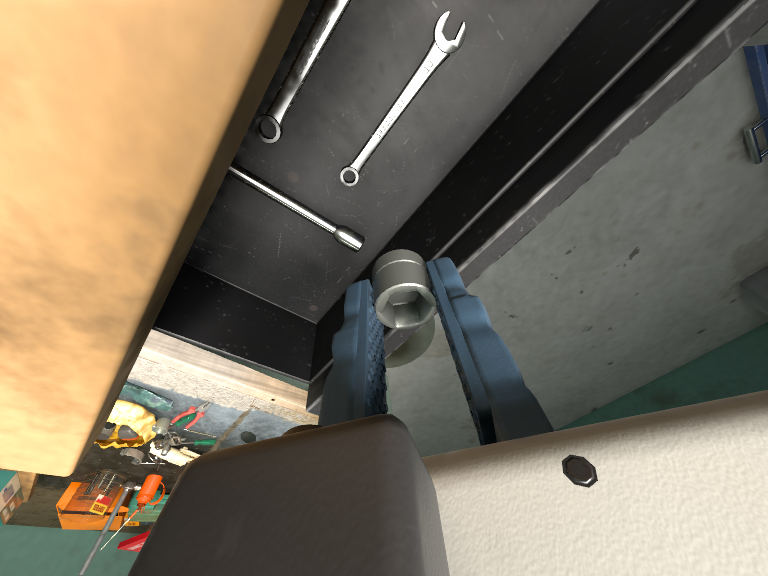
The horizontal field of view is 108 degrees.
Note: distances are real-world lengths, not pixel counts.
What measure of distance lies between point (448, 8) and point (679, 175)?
4.699 ft

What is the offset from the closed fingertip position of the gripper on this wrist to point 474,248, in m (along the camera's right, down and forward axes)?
(0.063, -0.030, 0.047)

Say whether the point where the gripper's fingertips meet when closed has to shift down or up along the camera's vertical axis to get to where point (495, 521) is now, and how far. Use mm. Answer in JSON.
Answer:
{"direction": "down", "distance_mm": 29}

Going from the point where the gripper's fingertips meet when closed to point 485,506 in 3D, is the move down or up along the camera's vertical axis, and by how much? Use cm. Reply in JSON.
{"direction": "down", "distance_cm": 2.8}

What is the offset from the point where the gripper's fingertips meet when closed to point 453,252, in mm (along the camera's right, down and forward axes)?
(53, -29, 64)

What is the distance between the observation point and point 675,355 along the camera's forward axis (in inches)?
71.79

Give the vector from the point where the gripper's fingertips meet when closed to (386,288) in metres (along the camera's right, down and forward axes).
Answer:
(0.004, -0.004, -0.022)

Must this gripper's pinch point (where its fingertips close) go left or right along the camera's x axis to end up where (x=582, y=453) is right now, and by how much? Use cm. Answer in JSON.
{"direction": "right", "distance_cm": 3.3}

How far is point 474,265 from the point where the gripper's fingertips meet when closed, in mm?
82

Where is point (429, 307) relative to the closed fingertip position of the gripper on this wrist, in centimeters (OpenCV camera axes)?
(2.3, 0.5, -1.5)

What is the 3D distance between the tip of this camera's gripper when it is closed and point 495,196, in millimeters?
113

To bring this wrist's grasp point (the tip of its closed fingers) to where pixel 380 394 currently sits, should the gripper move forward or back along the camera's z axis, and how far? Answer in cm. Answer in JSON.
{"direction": "back", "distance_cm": 4.6}

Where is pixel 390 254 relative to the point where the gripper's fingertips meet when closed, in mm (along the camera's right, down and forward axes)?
(6, -19, -6)

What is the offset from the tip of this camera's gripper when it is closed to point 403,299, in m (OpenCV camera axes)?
(0.013, 0.002, 0.000)

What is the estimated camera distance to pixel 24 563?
1.371 m

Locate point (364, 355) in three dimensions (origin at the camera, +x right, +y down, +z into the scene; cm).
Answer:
(-0.6, 2.2, 9.0)

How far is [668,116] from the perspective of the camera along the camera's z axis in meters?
0.951

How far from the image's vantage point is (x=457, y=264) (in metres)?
0.190

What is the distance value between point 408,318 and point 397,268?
0.025m

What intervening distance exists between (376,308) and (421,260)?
0.108 feet
